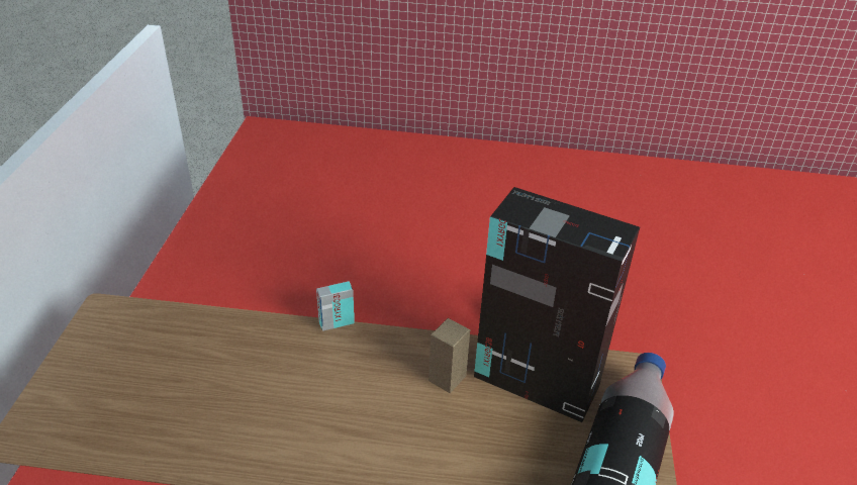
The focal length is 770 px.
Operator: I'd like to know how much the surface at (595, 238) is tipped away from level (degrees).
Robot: 0
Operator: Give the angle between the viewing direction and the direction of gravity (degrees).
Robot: 51
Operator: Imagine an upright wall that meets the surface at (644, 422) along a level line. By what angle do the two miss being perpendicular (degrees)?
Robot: 16
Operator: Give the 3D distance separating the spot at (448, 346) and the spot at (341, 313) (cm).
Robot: 16
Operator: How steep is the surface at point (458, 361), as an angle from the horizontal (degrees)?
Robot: 90
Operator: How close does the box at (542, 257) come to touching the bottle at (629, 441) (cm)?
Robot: 1
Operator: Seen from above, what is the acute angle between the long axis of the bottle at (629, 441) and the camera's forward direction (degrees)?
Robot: 23
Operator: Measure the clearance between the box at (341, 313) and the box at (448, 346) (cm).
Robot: 12
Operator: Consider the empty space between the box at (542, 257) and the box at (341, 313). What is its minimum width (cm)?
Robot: 15
